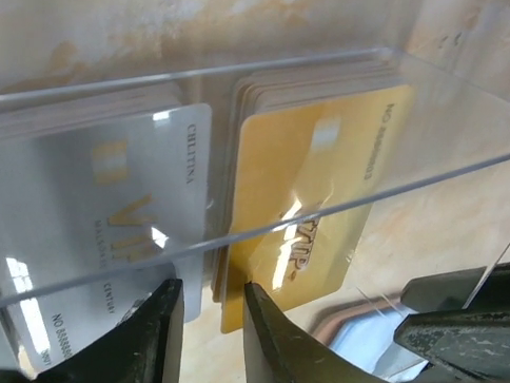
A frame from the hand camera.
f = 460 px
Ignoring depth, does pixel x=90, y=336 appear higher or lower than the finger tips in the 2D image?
lower
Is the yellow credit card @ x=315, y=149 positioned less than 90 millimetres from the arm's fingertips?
yes
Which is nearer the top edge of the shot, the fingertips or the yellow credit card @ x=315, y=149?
the yellow credit card @ x=315, y=149
